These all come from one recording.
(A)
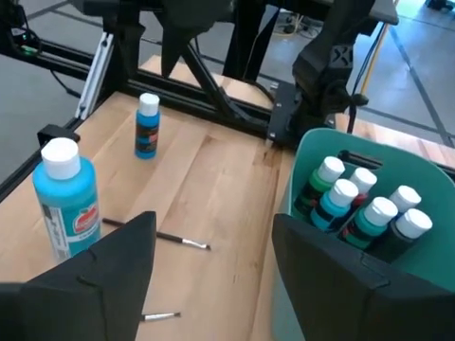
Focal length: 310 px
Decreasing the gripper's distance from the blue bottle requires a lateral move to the left.
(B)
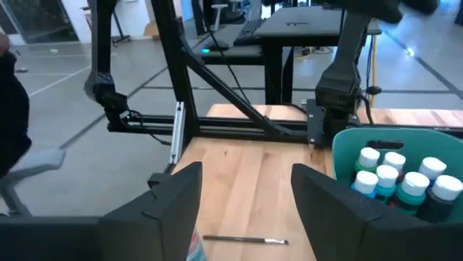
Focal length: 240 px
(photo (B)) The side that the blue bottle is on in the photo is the right.
